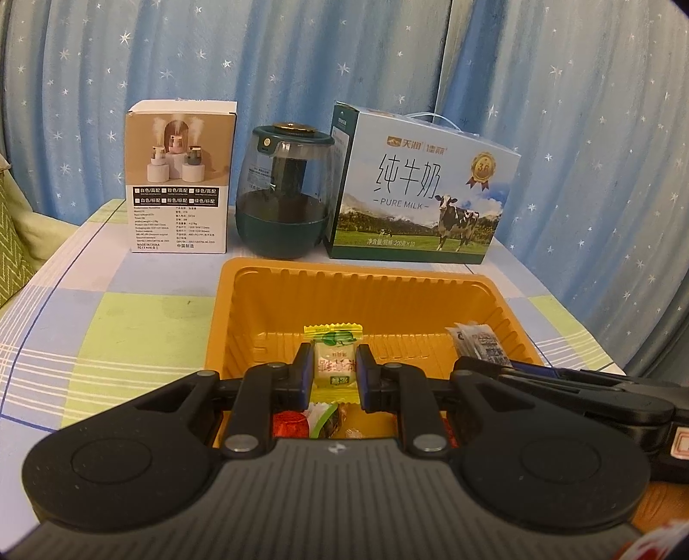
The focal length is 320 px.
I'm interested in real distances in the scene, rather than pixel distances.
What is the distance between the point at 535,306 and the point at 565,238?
396mm

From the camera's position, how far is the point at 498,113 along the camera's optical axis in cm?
53.3

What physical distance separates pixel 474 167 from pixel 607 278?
809 mm

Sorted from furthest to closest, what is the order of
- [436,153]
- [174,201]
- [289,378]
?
[436,153] > [174,201] > [289,378]

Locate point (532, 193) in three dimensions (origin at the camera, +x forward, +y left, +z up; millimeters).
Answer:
(634, -457, 184)

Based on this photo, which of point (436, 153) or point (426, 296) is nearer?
point (426, 296)

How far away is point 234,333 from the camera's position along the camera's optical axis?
0.229 meters

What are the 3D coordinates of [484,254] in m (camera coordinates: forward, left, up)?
(0.513, -0.255, 0.031)

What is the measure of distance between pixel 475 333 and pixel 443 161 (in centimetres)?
27.8

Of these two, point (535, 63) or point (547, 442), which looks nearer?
point (547, 442)

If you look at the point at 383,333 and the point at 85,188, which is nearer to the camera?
the point at 383,333

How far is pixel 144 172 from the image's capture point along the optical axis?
31.9 cm

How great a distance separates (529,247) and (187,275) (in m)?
0.768

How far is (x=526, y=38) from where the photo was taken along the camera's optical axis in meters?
0.442

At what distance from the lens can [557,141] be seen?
1.842 ft

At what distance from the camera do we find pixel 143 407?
6.9 cm

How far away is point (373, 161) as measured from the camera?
1.263 ft

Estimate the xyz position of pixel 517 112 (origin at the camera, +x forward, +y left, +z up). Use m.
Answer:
(0.552, -0.391, 0.345)

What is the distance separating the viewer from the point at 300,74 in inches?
22.72

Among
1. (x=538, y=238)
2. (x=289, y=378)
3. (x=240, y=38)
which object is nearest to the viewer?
(x=289, y=378)

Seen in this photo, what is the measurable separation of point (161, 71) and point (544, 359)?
0.922 m

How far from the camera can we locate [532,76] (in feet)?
1.642

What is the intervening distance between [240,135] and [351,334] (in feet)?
1.948
